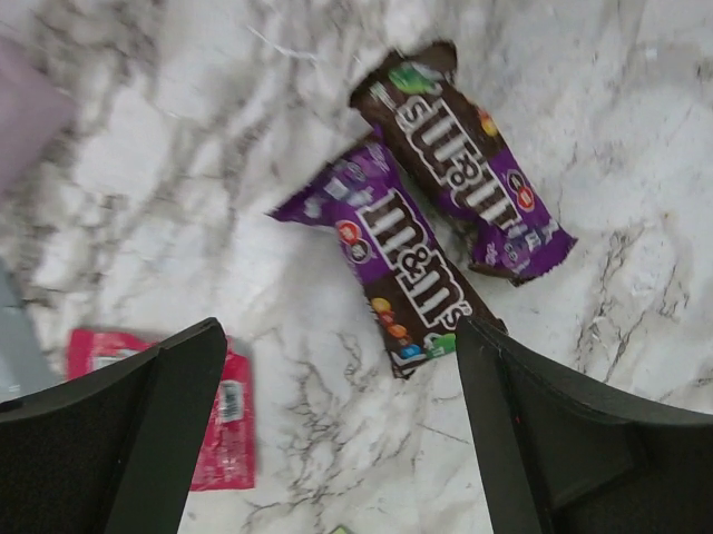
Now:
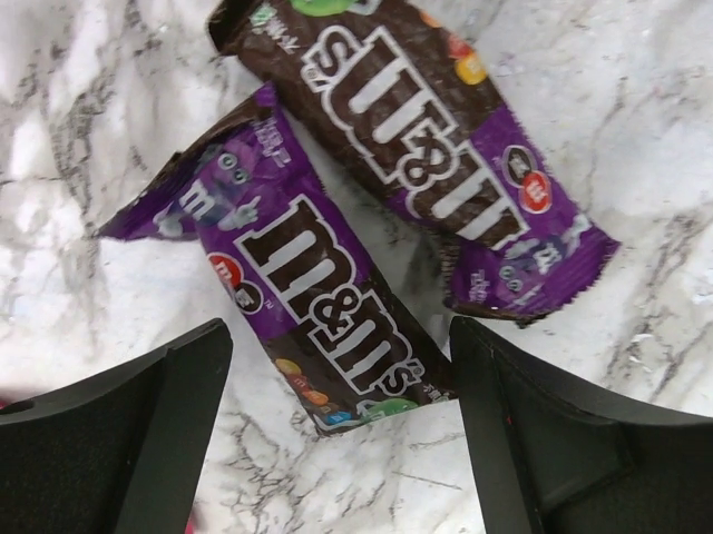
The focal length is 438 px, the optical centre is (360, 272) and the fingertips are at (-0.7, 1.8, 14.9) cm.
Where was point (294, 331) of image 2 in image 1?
[387, 276]
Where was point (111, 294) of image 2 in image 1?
[235, 260]
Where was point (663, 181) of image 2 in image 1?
[604, 209]
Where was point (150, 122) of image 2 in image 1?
[287, 148]
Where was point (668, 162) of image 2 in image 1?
[607, 197]
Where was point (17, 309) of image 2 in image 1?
[165, 267]
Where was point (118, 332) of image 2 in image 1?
[232, 289]
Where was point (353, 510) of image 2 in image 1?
[383, 459]
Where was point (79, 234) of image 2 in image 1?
[223, 215]
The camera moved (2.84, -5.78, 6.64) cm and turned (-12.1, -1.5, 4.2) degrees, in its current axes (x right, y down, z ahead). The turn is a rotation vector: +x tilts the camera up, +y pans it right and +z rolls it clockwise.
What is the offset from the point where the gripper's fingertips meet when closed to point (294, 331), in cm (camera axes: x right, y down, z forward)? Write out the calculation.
In image 1: (387, 276)
Lens distortion: small
With the camera's turn undone = (387, 276) rotated by (12.1, 1.5, -4.2) degrees = (396, 180)
Parallax in y = 180 − 331 = -151 px
Pixels from centre = 180 − 272 = -92 px
Depth = (focal length × move down − pixels from centre × move ahead) / parallax = (438 × (-5.78) − (-92) × 6.64) / (-151) = (-2531.64 − (-610.88)) / (-151) = -1920.76 / (-151) = 12.7 cm
Right of the camera = (x − centre x) × depth / focal length = (294 − 360) × 12.7 / 438 = -1.9 cm
Down from the camera = (y − centre y) × depth / focal length = (331 − 272) × 12.7 / 438 = 1.7 cm
Offset = (right, down, depth) − fingertips = (-1.9, 1.7, 12.7) − (-0.7, 1.8, 14.9) = (-1.2, -0.1, -2.2) cm
Between the fingers? maybe
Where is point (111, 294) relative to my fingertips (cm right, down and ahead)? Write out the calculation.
In image 1: (235, 260)
Lens distortion: small
With the camera's turn undone = (235, 260) rotated by (12.1, 1.5, -4.2) degrees = (240, 175)
Parallax in x = 240 − 111 = 129 px
Pixels from centre = 240 − 360 = -120 px
Depth = (focal length × move right − pixels from centre × move ahead) / parallax = (438 × 2.84 − (-120) × 6.64) / 129 = (1243.92 − (-796.8)) / 129 = 2040.72 / 129 = 15.8 cm
Right of the camera = (x − centre x) × depth / focal length = (111 − 360) × 15.8 / 438 = -9.0 cm
Down from the camera = (y − centre y) × depth / focal length = (294 − 272) × 15.8 / 438 = 0.8 cm
Offset = (right, down, depth) − fingertips = (-9.0, 0.8, 15.8) − (-0.7, 1.8, 14.9) = (-8.3, -1.0, 0.9) cm
Between the fingers? no
